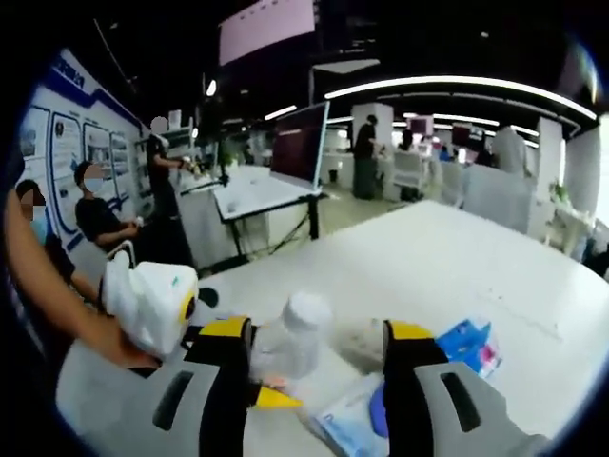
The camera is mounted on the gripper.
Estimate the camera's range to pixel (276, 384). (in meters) Approximately 0.135 m.
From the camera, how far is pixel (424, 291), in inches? I'd estimate 14.1 in.
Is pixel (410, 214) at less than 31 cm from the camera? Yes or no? No
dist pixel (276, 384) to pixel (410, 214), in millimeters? Around 789 mm, point to point.
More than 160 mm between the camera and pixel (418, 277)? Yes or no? Yes
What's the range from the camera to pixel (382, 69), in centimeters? It's roughly 314.0 cm from the lens.
